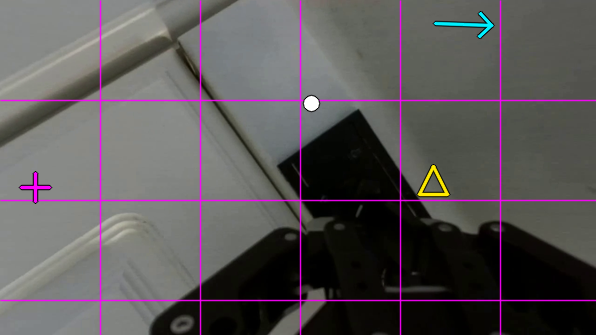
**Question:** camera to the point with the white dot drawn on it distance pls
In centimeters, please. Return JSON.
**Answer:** {"estimate_cm": 17.1}

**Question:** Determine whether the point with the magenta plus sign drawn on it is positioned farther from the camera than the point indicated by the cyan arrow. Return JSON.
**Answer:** {"estimate": true}

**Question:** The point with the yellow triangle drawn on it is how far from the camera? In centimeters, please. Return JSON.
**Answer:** {"estimate_cm": 17.3}

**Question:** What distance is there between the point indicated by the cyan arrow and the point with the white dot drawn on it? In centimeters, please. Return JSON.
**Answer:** {"estimate_cm": 8.2}

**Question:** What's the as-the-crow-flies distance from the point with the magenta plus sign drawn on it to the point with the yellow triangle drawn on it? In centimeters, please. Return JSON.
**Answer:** {"estimate_cm": 19.0}

